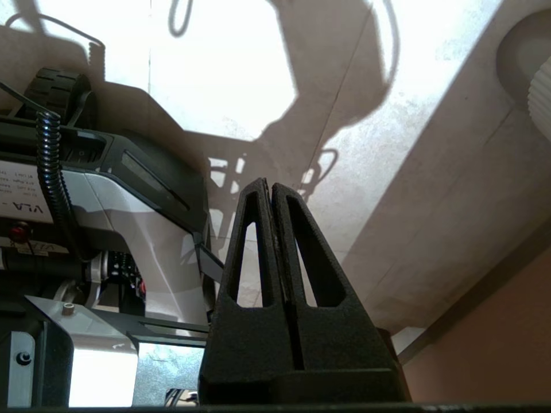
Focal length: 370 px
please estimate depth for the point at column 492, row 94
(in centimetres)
about 64.7 cm
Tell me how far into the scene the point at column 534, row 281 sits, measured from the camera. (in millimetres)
about 916 mm
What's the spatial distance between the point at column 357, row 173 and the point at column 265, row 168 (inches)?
about 7.2 in
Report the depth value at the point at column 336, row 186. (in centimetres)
about 77.0 cm
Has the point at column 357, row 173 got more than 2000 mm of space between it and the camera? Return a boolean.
false
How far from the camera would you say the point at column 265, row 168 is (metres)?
about 0.723 m
